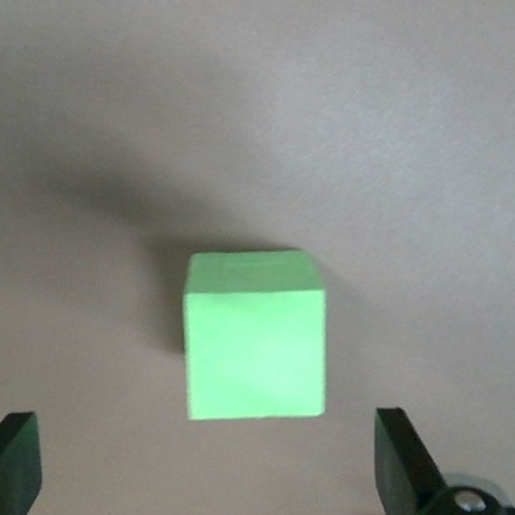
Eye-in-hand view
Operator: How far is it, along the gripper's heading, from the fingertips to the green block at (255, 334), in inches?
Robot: 3.4
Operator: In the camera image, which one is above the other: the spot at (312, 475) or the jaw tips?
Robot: the jaw tips
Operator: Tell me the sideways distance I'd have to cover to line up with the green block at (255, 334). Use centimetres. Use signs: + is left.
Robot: -1.6
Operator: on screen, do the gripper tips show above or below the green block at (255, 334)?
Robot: below
